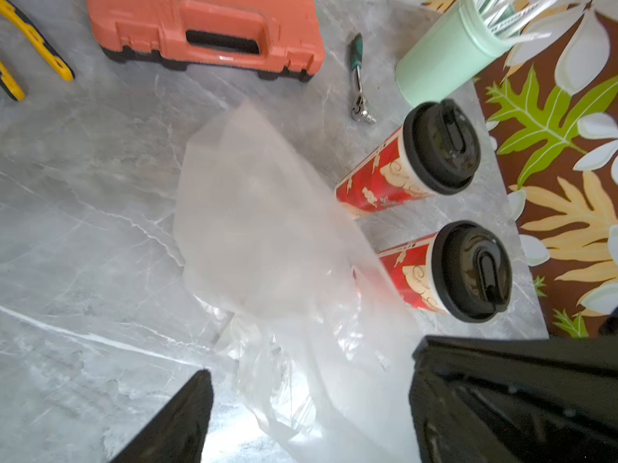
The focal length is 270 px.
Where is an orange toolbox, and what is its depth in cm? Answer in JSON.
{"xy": [255, 32], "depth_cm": 35.0}
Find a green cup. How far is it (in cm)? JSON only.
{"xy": [457, 49], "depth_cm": 40.7}
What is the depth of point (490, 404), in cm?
10.6
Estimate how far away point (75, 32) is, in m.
0.302
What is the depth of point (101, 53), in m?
0.309
